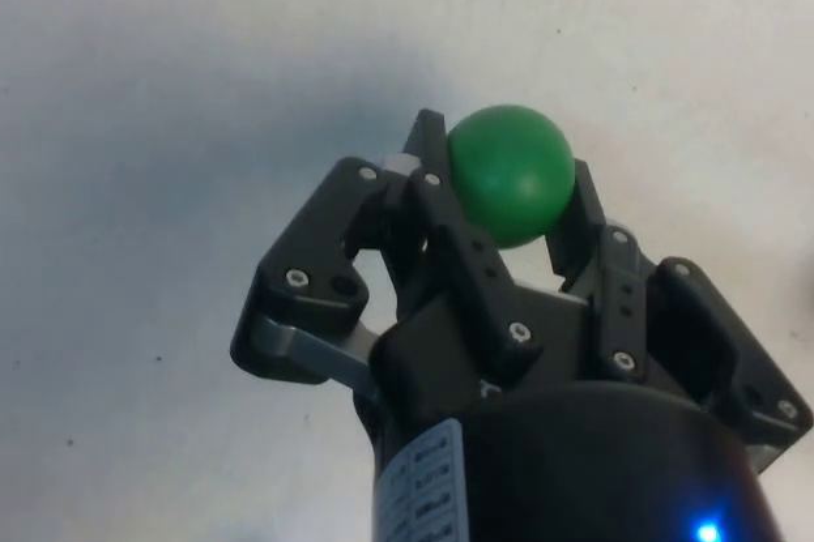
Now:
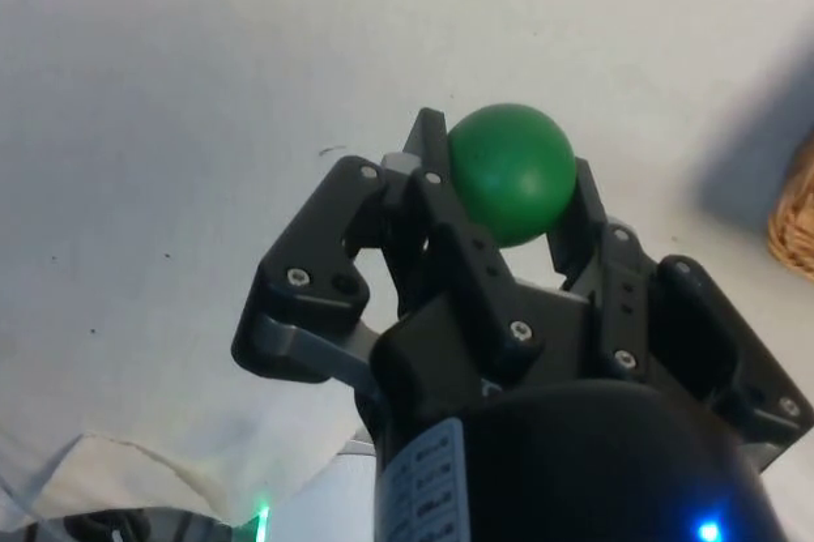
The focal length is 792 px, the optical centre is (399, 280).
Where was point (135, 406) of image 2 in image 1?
[122, 524]
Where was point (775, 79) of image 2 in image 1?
out of view
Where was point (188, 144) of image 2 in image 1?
[183, 229]
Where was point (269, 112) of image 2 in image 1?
[287, 190]
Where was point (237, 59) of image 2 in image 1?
[245, 125]
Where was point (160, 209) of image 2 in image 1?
[148, 305]
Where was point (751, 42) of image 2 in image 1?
out of view
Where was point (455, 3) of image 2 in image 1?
[532, 52]
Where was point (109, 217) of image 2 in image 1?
[84, 315]
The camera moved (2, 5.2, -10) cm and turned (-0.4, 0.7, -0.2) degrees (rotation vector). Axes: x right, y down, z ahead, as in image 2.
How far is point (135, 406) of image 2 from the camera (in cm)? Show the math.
Match in image 1: (122, 524)
Lens distortion: small
With the camera's turn undone = (122, 524) rotated by (0.4, -0.7, 0.2) degrees = (111, 518)
Parallax in y = 518 - 406 = 112 px
Pixels from centre = 518 - 280 = 238 px
Depth = (focal length * move down - pixels from centre * move ahead) / parallax = (792 * 5.2 - 238 * (-10)) / 112 = (4118.4 - (-2380)) / 112 = 6498.4 / 112 = 58.0 cm
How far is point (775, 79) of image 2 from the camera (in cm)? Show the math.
Match in image 1: out of view, so can't triangulate
Estimated depth ≈ 44.0 cm
